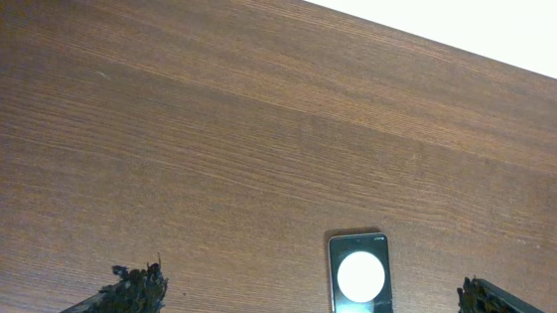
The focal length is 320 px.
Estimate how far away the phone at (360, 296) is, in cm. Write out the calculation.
Actual span ≈ 7.1 cm
Edges: (332, 299), (391, 294)
Apparent span = √((391 − 332)² + (299 − 294)²) = 59 px
Distance from the camera = focal length × actual span / apparent span = 320 × 7.1 / 59 = 38.5 cm
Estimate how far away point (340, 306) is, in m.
0.362
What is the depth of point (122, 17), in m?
0.370
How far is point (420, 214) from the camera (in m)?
0.402
